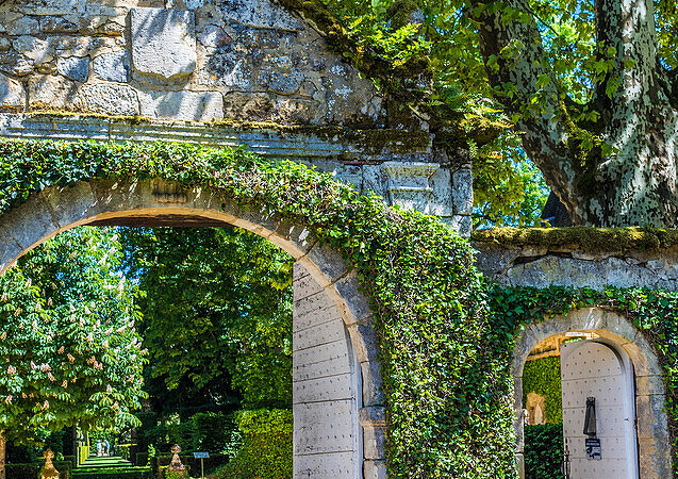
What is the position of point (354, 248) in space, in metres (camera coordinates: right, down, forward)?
(0.11, 0.06, 5.82)

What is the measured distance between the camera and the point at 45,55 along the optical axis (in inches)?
221

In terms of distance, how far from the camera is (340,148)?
238 inches

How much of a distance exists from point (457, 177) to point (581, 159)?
9.57 ft

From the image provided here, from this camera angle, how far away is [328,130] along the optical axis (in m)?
6.02

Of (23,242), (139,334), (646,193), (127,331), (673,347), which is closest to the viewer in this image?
(23,242)

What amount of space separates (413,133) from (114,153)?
2078 mm

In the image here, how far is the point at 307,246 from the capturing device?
229 inches

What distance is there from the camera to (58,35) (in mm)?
5667

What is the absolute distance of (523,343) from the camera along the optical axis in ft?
20.5

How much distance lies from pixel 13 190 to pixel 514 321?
348 centimetres

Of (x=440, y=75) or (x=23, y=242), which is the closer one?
(x=23, y=242)

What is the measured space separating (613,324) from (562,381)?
4.26 ft

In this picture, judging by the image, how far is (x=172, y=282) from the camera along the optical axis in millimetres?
23054

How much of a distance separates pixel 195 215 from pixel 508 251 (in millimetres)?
2298

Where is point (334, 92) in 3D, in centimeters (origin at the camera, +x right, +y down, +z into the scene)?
(-3, -103, 614)

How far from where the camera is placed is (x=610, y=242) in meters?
6.58

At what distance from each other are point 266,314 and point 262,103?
15.5 metres

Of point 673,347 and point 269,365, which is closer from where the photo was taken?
point 673,347

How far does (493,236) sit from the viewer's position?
6.31 meters

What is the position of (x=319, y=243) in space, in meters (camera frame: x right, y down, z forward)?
(-0.13, 0.03, 5.84)

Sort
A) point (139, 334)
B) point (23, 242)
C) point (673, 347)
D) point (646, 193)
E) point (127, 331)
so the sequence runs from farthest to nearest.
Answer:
point (139, 334)
point (127, 331)
point (646, 193)
point (673, 347)
point (23, 242)
